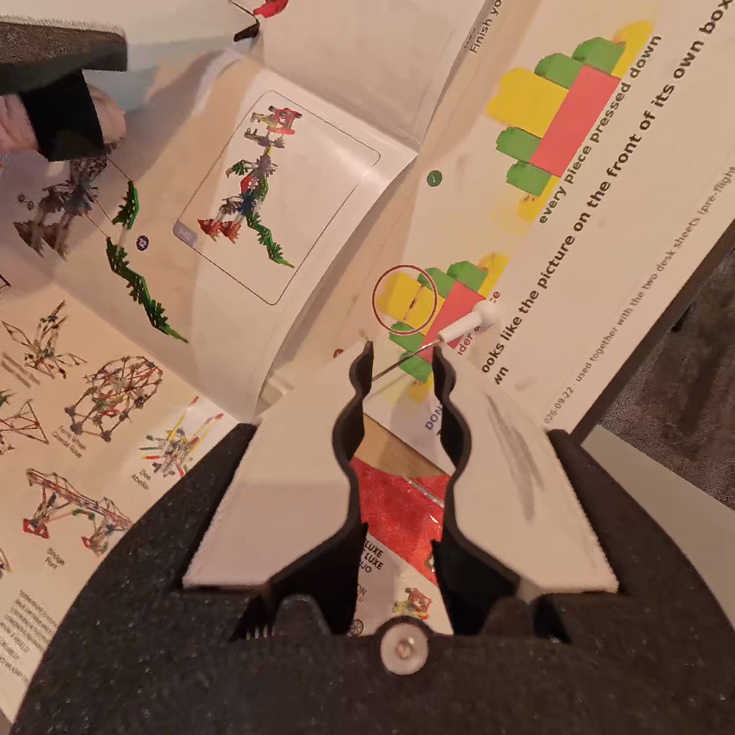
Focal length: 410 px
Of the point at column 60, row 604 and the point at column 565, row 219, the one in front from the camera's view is the point at column 565, row 219.
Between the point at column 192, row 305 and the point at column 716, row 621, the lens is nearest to the point at column 716, row 621.
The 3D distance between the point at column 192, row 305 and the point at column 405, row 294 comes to 9.7 centimeters.
